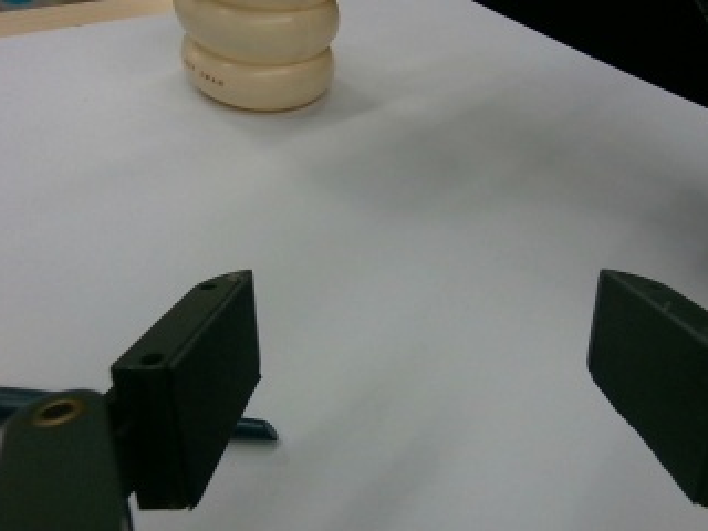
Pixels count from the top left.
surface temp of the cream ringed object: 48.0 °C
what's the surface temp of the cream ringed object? 48.0 °C
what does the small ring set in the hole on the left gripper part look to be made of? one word brass
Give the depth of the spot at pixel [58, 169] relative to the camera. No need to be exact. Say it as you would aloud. two hundred sixty millimetres
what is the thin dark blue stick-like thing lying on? the white tabletop
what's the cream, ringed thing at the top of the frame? It's a cream-colored object with stacked, rounded rings and small lettering near its base.
